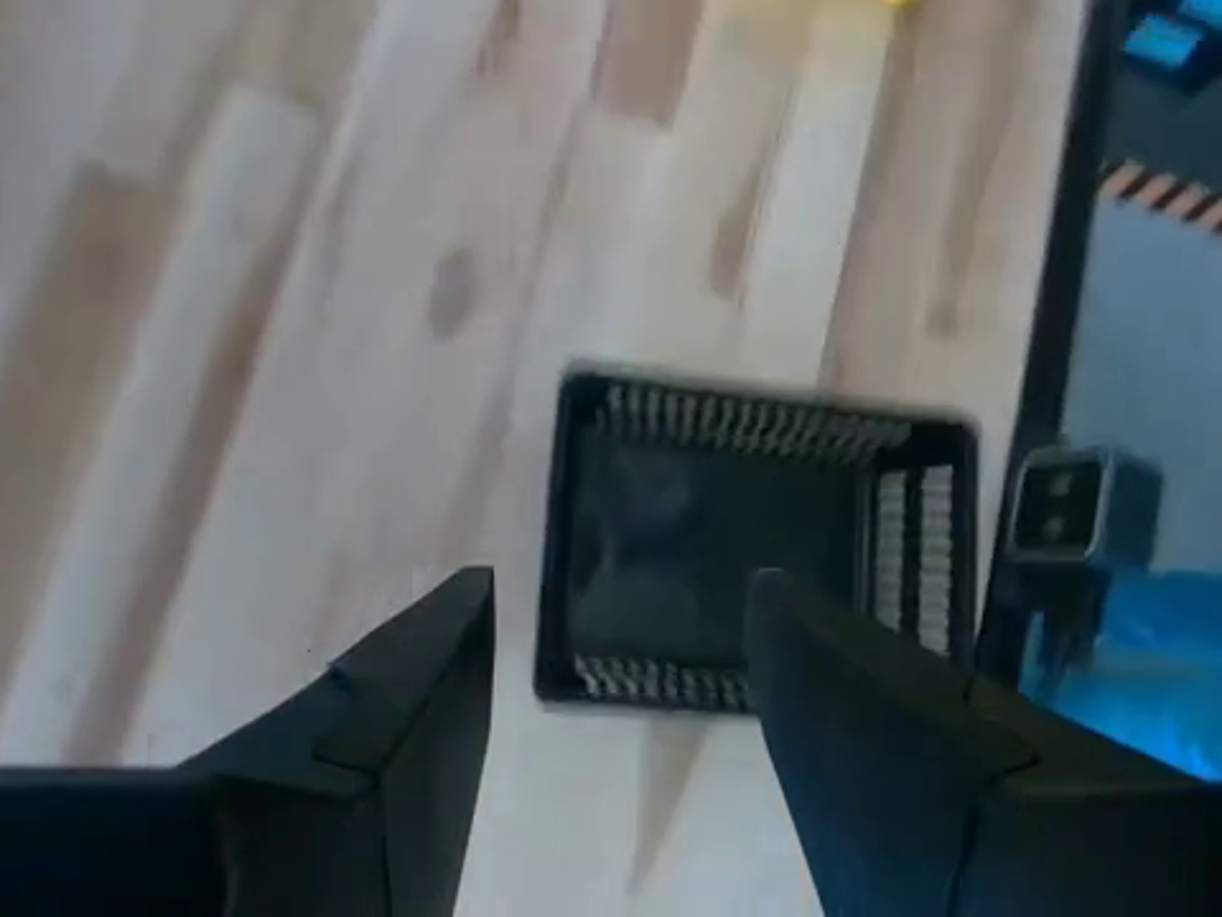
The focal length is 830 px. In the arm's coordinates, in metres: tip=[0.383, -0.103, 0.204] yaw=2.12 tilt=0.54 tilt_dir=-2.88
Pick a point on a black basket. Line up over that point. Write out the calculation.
Black basket: at (716, 482)
Spot straight below the gripper: (499, 608)
Gap right in the picture ≈ 0.090 m
Gap up in the picture ≈ 0.051 m
Picture right, in the arm's axes = (cos(yaw), sin(yaw)) = (cos(2.12), sin(2.12)) = (-0.522, 0.853)
Picture up, in the arm's axes = (-sin(yaw), cos(yaw)) = (-0.853, -0.522)
Move = gap right × picture right + gap up × picture up = 0.090 × (-0.522, 0.853) + 0.051 × (-0.853, -0.522) = (-0.090, 0.050) m
Goal = tip + move = (0.383, -0.103) + (-0.090, 0.050) = (0.293, -0.053) m
Length of the move = √((-0.090)² + 0.050²) = 0.103 m
Lined up before the move (within 0.02 m)? 0.103 ≥ 0.02, so no
